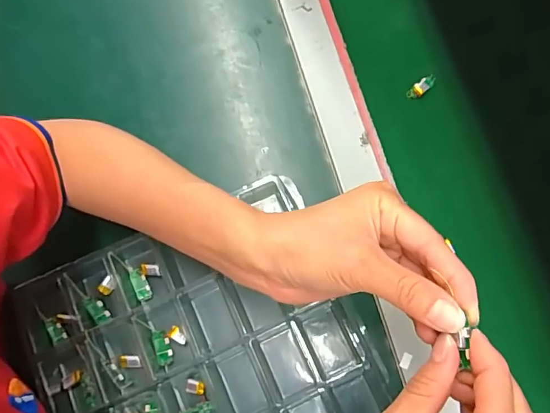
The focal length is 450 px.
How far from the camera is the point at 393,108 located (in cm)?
44.4

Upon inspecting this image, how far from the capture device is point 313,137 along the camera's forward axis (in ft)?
1.375

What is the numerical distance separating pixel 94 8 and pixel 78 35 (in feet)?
0.117

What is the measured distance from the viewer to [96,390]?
357 millimetres

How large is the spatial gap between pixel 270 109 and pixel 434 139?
0.537ft

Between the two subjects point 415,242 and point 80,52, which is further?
point 80,52

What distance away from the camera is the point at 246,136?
42.8cm

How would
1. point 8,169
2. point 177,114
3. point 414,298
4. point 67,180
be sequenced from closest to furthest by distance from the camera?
point 414,298
point 8,169
point 67,180
point 177,114

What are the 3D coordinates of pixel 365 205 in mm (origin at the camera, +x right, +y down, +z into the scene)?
(49, 0, 232)

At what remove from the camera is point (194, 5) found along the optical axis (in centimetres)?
49.2

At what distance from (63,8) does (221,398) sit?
0.416 metres

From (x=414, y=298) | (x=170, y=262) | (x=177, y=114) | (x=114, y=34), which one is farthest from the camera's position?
(x=114, y=34)

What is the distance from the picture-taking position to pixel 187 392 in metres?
0.353

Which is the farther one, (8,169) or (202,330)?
(202,330)

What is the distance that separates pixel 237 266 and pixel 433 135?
0.272 m

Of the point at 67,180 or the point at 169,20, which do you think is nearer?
the point at 67,180

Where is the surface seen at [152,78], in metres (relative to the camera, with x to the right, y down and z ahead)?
(-0.113, -0.121, 0.461)

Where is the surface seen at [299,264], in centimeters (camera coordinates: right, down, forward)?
(1.3, 2.9, 22.2)

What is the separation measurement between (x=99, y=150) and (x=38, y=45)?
22.3cm

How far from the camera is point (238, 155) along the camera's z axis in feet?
1.390

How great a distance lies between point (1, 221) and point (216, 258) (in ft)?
0.458

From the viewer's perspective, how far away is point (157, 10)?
19.64 inches

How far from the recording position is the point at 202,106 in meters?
0.443
